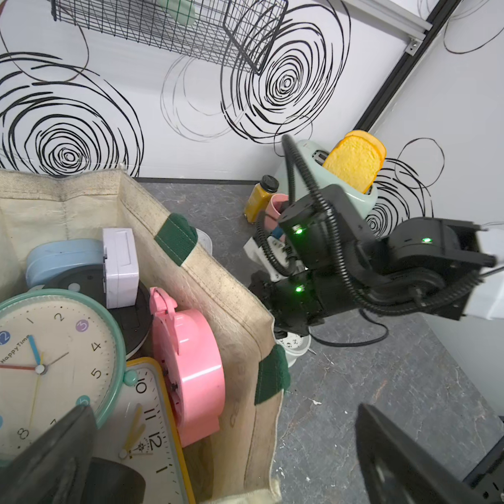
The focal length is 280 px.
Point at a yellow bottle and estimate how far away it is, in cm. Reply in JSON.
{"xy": [266, 187], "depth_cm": 62.1}
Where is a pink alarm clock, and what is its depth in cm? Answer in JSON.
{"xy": [184, 343], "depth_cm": 23.5}
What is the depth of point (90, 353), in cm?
23.8
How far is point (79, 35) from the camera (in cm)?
45.7
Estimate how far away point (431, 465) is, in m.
0.066
